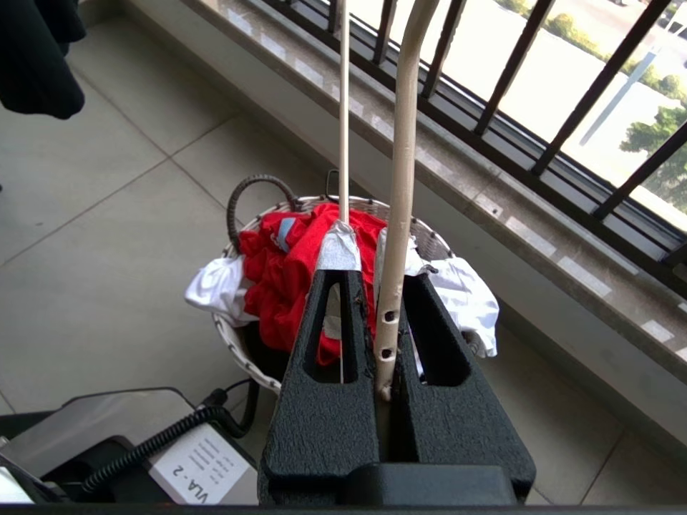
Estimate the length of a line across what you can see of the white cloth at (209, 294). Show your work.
Actual size ≈ 8.6 cm
Opposite edges: (185, 298), (246, 289)
Size in the image = √((246 - 185)² + (298 - 289)²) = 62 px
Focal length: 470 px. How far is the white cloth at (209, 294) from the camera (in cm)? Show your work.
Depth = focal length × actual size / size in the image = 470 × 8.6 / 62 = 65.2 cm
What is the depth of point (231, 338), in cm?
65.0
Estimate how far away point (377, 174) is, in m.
1.003
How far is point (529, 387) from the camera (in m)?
0.958
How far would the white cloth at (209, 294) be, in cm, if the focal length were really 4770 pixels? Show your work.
Depth = focal length × actual size / size in the image = 4770 × 8.6 / 62 = 661.6 cm
